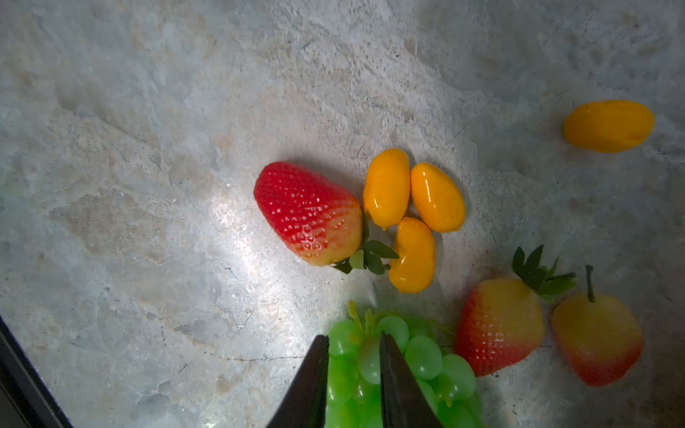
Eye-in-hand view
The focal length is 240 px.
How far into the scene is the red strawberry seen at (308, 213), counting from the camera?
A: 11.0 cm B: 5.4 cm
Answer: A: 11.0 cm
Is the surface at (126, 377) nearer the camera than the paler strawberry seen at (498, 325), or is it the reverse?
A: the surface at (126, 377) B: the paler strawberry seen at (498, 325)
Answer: B: the paler strawberry seen at (498, 325)
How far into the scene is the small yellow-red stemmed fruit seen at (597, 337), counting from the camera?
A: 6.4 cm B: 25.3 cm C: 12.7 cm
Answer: C: 12.7 cm
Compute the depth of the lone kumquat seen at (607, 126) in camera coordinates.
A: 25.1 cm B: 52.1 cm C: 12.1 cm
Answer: C: 12.1 cm
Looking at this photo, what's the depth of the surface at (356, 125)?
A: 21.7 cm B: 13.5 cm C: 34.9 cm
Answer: B: 13.5 cm
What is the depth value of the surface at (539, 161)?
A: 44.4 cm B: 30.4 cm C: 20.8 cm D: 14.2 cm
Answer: D: 14.2 cm
